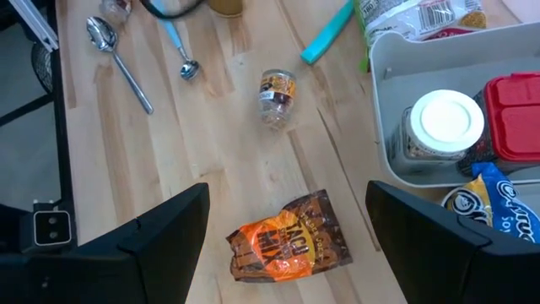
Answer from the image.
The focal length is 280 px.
Prompt: gripper needs to line up with the white bin at x=456, y=62 — move left or right?
Response: Right.

Prompt: In the displayed image, does the red-lidded container at x=507, y=146 lie down or up relative to the blue ramen packet?
Response: Up.

Prompt: Considering only down and up in the image, which one backs the gripper off from the white bin at x=456, y=62?
Response: Down.

